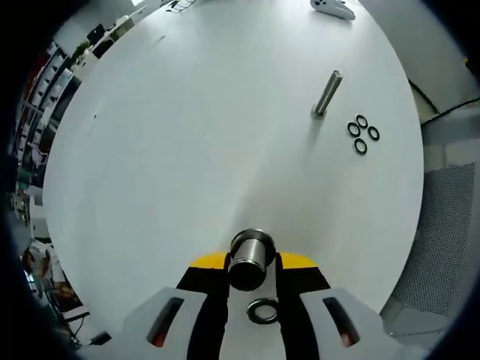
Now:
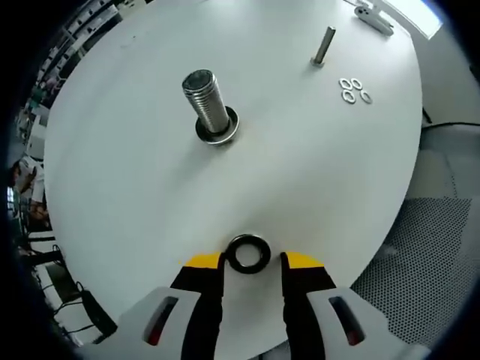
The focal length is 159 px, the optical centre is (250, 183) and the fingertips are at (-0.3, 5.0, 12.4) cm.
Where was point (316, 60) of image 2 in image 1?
[319, 110]
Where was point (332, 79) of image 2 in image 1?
[339, 128]
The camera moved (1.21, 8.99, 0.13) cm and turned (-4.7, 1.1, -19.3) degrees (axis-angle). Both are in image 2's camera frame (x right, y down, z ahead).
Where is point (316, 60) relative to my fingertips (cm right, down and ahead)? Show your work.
Match in image 1: (319, 110)
Lens distortion: too large to triangulate
Depth by eye ≈ 13.6 cm
Right of the camera ≈ 8.0 cm
Down from the camera ≈ -14.7 cm
Offset = (right, down, depth) − fingertips = (8.0, -14.7, 13.6) − (-0.3, 5.0, 12.4) = (8.3, -19.7, 1.2) cm
Between the fingers? no
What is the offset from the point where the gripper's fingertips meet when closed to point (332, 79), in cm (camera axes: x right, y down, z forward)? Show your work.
Match in image 1: (339, 128)
Lens distortion: too large to triangulate
Depth by eye ≈ 14.2 cm
Right of the camera ≈ 9.9 cm
Down from the camera ≈ -12.5 cm
Offset = (right, down, depth) − fingertips = (9.9, -12.5, 14.2) − (-0.3, 5.0, 12.4) = (10.2, -17.5, 1.8) cm
Between the fingers? no
